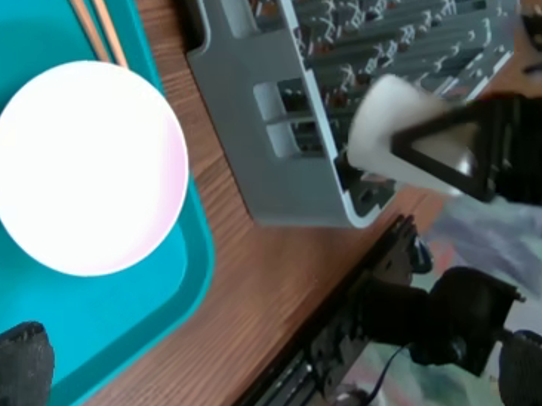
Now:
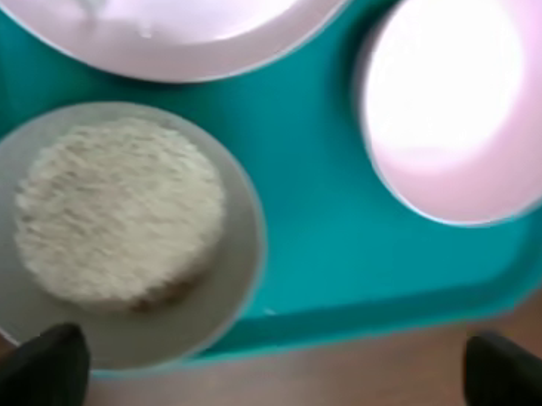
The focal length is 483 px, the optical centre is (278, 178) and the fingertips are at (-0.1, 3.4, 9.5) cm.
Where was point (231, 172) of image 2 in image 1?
out of view
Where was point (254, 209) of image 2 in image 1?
out of view
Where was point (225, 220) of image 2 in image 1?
out of view
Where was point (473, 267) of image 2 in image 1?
[161, 287]
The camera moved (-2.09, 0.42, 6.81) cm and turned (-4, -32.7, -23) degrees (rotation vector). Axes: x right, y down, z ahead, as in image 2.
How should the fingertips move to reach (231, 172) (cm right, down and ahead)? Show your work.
Match in image 1: out of view, so can't triangulate
Estimated depth ≈ 22.0 cm
Right of the camera = (x − centre x) × depth / focal length = (231 − 278) × 22.0 / 483 = -2.1 cm
Down from the camera = (y − centre y) × depth / focal length = (172 − 178) × 22.0 / 483 = -0.3 cm
Offset = (right, down, depth) − fingertips = (-2.1, -0.3, 22.0) − (-0.1, 3.4, 9.5) = (-2.0, -3.7, 12.5) cm
Is that point where the fingertips would close? no
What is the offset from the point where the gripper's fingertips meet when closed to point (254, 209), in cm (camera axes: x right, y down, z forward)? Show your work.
Match in image 1: out of view, so can't triangulate
Estimated depth ≈ 22.0 cm
Right of the camera = (x − centre x) × depth / focal length = (254 − 278) × 22.0 / 483 = -1.1 cm
Down from the camera = (y − centre y) × depth / focal length = (209 − 178) × 22.0 / 483 = 1.4 cm
Offset = (right, down, depth) − fingertips = (-1.1, 1.4, 22.0) − (-0.1, 3.4, 9.5) = (-1.0, -2.0, 12.5) cm
Is that point where the fingertips would close? no
